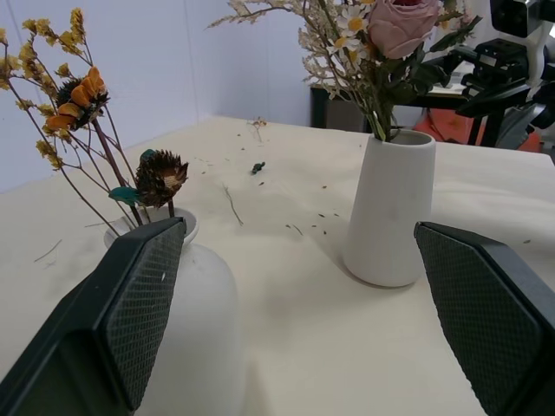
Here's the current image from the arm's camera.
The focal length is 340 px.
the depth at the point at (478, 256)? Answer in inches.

2.9 in or so.

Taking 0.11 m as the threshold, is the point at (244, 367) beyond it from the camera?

yes

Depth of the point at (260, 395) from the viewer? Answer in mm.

Close to 227 mm.

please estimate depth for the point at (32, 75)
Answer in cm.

I'd estimate 17.7 cm.

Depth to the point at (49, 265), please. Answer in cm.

Maybe 36.6 cm.

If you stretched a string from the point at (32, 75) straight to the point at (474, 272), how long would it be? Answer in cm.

Best guess: 21.6 cm.

